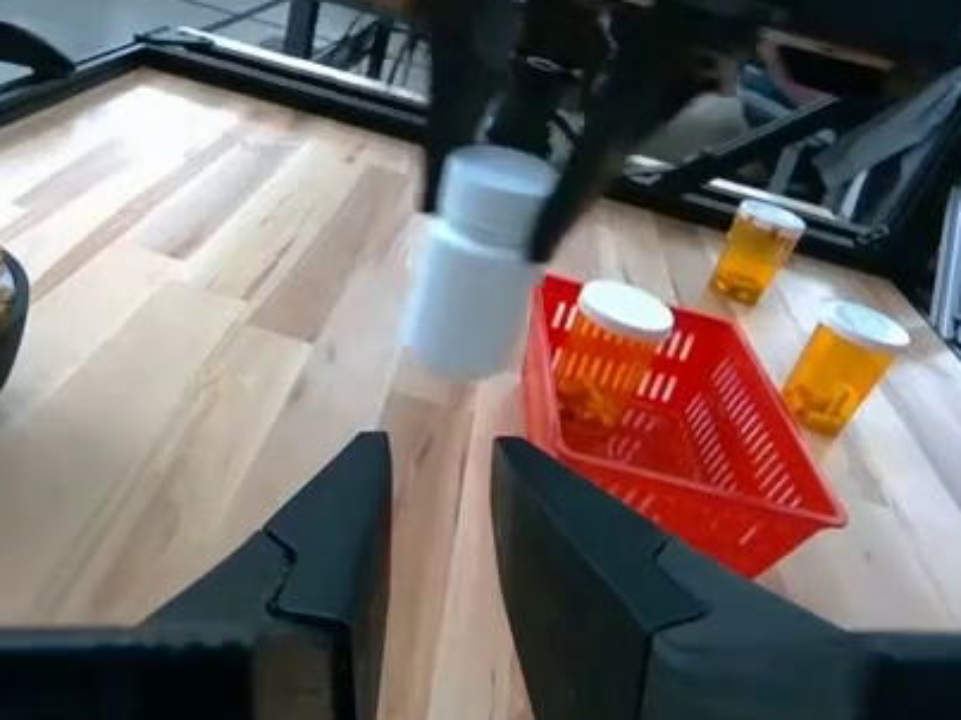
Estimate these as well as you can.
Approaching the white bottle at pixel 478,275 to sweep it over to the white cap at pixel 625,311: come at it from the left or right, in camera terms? Left
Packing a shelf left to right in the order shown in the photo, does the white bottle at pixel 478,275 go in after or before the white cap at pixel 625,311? Before
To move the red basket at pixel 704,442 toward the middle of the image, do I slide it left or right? Left
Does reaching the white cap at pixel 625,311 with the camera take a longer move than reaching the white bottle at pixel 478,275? Yes
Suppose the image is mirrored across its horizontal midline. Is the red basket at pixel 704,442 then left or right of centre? Right
